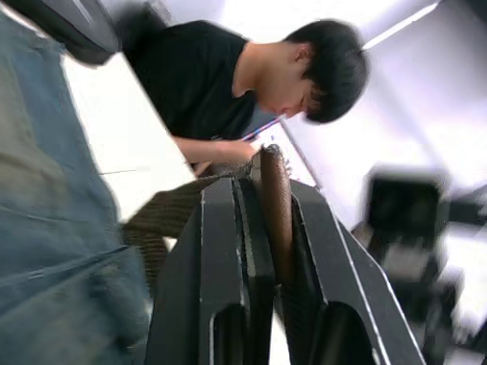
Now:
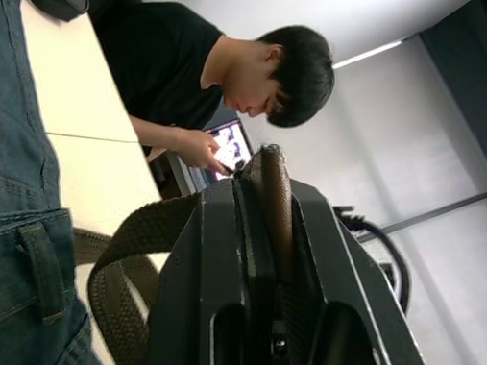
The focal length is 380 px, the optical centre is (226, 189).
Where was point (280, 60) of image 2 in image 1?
[310, 59]
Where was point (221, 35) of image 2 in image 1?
[246, 42]
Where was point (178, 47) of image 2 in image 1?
[208, 63]
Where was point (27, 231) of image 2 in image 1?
[105, 273]
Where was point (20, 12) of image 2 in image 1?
[64, 69]
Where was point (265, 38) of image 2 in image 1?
[292, 38]
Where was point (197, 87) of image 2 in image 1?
[231, 97]
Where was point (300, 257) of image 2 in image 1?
on the gripper
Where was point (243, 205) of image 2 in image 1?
on the gripper
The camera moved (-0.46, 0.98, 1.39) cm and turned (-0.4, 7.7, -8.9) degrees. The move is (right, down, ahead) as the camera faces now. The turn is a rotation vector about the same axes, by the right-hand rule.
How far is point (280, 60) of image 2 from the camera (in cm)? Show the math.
Same point in image 1: (310, 59)
Lens distortion: small
With the camera's turn undone = (310, 59) rotated by (0.4, -7.7, 8.9) degrees = (277, 69)
Parallax in y = 69 - 60 = 9 px, too small to triangulate
Depth ≈ 86.1 cm
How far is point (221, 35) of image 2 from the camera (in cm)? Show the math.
Same point in image 1: (246, 42)
Lens distortion: small
With the camera's turn undone = (246, 42) rotated by (0.4, -7.7, 8.9) degrees = (218, 40)
Parallax in y = 40 - 35 = 5 px, too small to triangulate
Depth ≈ 95.8 cm
